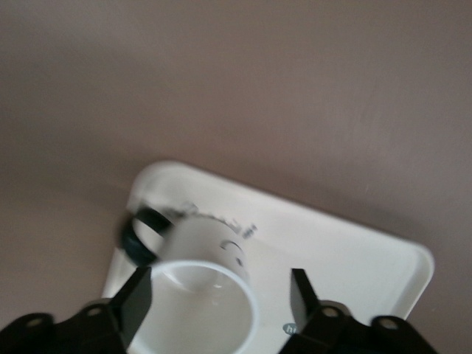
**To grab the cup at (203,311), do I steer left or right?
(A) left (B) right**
A

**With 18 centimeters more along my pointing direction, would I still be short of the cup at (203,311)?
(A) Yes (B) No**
B

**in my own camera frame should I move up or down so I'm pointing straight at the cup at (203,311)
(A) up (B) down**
B

